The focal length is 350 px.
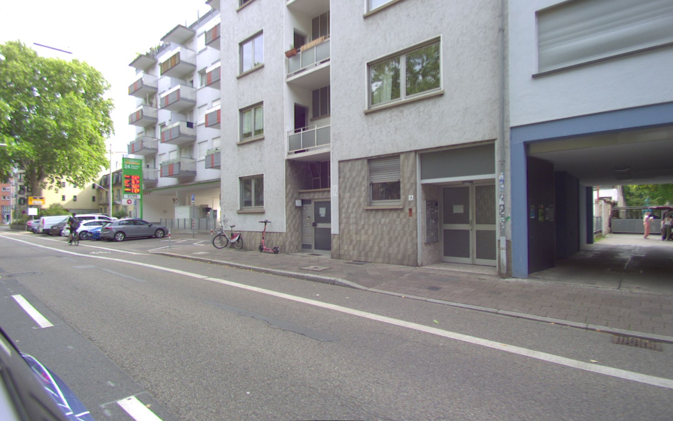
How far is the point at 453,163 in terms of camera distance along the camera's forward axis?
8980 mm

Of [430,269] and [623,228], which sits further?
[623,228]

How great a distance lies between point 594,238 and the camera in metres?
17.6

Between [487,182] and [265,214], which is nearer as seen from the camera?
[487,182]

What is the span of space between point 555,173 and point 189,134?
25737mm

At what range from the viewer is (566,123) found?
7.23 metres

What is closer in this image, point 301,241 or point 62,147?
point 301,241

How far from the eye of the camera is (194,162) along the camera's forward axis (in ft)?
92.6

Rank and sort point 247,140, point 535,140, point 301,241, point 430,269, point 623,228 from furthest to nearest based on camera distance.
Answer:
point 623,228 → point 247,140 → point 301,241 → point 430,269 → point 535,140

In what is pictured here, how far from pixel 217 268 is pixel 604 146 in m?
10.6

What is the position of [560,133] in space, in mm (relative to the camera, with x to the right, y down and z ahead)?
(4790, -1541, 7318)

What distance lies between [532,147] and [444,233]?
336 cm

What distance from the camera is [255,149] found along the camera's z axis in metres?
14.3

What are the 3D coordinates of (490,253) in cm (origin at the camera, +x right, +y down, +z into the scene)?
(429, 117, 943)

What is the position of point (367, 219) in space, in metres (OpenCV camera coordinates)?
(1.08, 0.30, 10.58)

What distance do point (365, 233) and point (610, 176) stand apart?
10.2 meters

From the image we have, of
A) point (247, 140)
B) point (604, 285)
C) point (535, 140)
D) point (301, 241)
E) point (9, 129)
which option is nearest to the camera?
point (604, 285)

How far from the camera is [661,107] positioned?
627 centimetres

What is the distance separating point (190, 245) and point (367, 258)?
12988 mm

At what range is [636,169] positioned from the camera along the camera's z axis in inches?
454

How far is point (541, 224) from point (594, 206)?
12144mm

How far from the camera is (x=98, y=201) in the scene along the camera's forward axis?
75.5 metres

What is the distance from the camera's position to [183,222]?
102 feet
